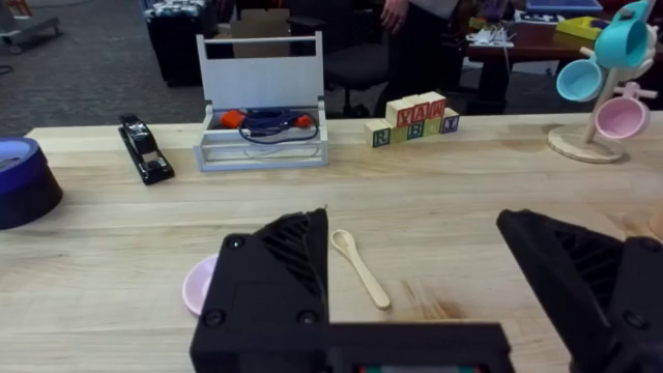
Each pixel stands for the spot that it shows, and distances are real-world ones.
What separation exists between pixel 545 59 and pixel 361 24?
100.4cm

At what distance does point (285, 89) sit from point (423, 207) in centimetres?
28.5

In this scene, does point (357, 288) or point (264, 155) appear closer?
point (357, 288)

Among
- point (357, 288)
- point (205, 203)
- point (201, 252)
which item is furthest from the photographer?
point (205, 203)

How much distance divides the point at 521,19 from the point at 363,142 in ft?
4.606

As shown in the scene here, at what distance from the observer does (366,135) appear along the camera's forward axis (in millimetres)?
591

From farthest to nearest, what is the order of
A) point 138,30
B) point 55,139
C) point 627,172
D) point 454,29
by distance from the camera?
point 138,30 > point 454,29 > point 55,139 > point 627,172

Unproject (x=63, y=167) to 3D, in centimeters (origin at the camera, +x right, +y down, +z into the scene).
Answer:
(-39.1, -3.4, 55.6)

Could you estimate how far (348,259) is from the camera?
397 mm

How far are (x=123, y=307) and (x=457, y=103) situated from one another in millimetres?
1838

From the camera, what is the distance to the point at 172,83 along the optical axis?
3.173 meters

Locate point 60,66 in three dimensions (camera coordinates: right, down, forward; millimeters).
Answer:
(-2600, -1197, 3657)

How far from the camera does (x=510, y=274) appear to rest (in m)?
0.376

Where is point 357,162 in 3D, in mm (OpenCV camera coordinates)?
(43, -41, 550)

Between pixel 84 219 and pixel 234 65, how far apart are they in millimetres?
292

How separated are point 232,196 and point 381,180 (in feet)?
0.652

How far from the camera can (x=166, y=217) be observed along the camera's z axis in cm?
45.9

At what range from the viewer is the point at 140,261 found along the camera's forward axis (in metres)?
0.400

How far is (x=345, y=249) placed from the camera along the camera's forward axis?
408 millimetres

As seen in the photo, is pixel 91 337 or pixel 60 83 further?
pixel 60 83

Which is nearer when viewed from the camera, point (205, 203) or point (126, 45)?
point (205, 203)

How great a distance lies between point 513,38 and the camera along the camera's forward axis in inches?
54.39

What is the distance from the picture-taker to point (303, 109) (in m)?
0.601
